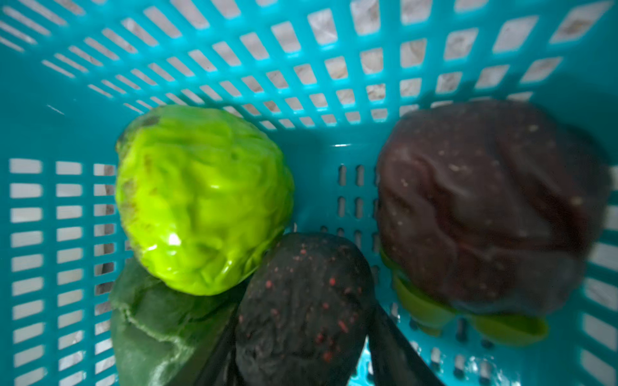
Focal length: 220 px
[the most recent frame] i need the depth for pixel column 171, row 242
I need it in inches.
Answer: Approximately 2.7 inches
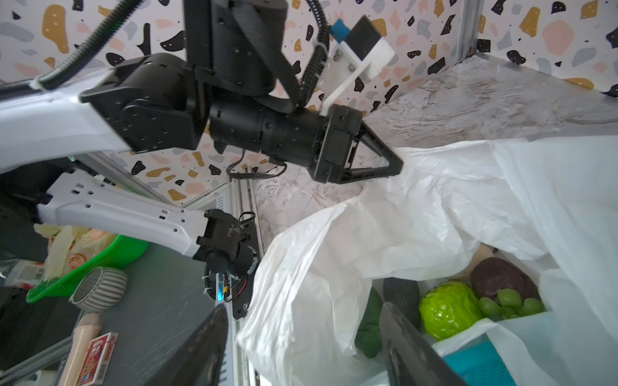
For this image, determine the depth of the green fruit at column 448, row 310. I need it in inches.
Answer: Approximately 10.1 inches
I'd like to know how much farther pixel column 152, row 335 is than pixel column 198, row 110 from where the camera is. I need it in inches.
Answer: Approximately 11.3 inches
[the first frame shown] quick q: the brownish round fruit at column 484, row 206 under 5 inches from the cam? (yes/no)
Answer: Yes
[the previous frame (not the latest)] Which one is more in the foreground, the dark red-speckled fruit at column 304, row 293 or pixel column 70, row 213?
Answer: The dark red-speckled fruit at column 304, row 293
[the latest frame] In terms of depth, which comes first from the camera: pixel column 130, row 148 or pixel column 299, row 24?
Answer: Pixel column 130, row 148
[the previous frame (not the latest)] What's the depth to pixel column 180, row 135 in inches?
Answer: Approximately 2.7 inches
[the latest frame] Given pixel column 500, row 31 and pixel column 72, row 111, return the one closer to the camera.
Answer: Pixel column 72, row 111
